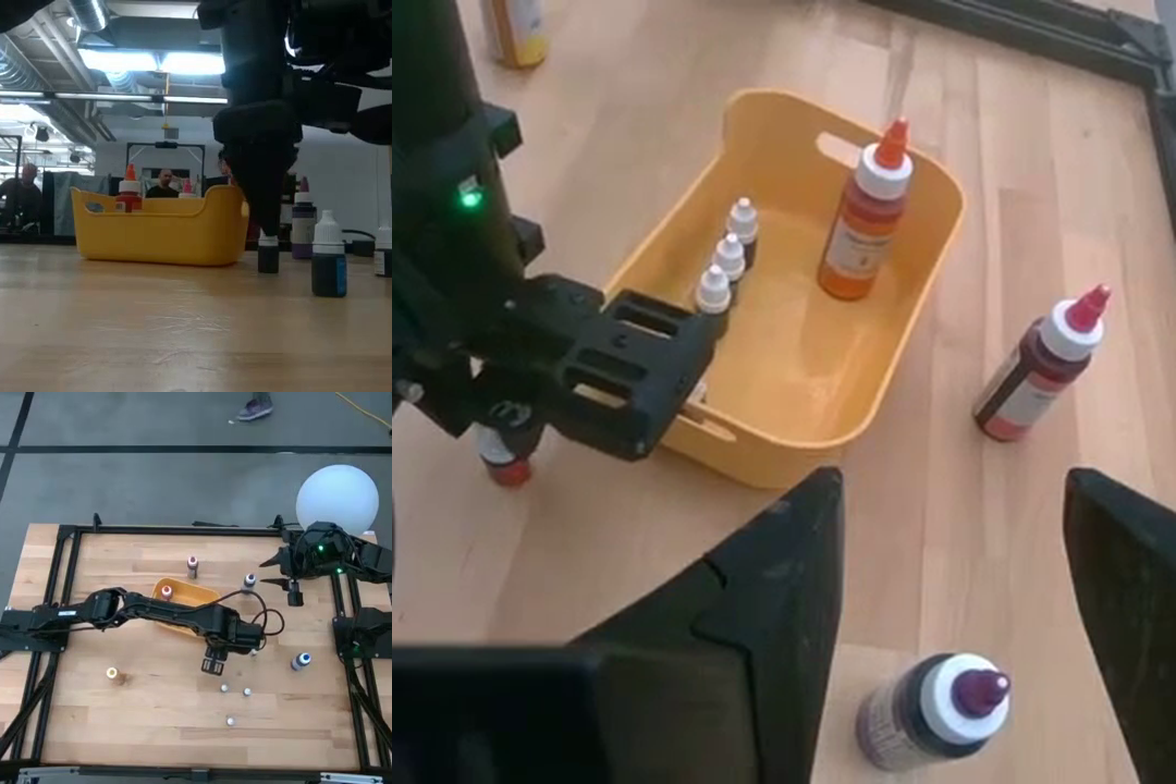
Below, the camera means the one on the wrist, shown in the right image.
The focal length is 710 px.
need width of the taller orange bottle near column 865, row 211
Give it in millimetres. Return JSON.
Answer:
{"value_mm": 32}
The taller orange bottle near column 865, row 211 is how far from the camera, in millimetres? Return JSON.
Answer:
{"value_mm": 371}
